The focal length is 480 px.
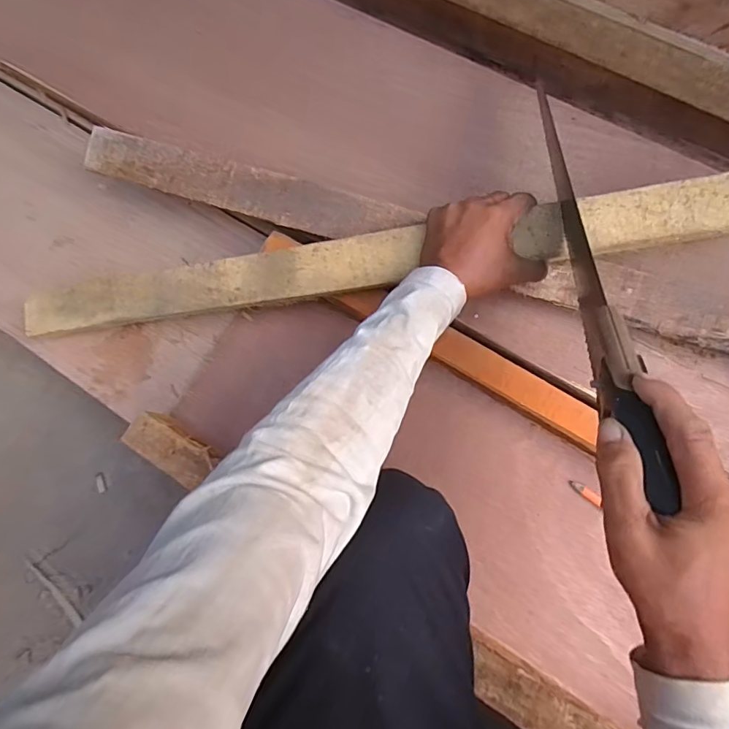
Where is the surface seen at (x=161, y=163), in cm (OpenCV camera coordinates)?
(-25.1, -25.2, 59.4)

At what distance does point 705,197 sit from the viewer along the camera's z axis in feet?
1.35

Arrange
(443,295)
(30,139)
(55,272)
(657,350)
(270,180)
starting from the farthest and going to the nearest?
(30,139) > (55,272) > (270,180) > (657,350) > (443,295)

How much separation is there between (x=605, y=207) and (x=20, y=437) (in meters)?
0.84

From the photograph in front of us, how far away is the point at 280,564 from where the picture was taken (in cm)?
26.6

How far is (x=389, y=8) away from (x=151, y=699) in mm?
765

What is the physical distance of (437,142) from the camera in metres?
0.57

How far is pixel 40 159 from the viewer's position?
801mm

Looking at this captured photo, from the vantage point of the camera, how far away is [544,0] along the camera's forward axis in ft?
1.56

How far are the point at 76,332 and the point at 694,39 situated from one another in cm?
78.3

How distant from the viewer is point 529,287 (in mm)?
493

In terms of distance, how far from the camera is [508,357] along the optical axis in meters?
0.54

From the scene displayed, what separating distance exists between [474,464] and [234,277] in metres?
0.35

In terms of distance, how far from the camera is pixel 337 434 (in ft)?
1.13

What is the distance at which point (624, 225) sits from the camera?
0.43 meters

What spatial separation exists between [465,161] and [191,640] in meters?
0.54

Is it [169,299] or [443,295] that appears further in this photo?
[169,299]

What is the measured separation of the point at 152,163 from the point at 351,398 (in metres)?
0.45

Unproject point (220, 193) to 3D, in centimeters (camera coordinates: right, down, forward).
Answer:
(-17.4, -21.2, 58.0)

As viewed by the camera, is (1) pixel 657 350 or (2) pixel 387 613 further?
(1) pixel 657 350

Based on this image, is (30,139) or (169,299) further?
(30,139)

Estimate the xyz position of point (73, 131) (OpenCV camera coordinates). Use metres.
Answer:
(-0.450, -0.366, 0.745)

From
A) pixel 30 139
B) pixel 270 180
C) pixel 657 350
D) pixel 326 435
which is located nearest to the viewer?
pixel 326 435
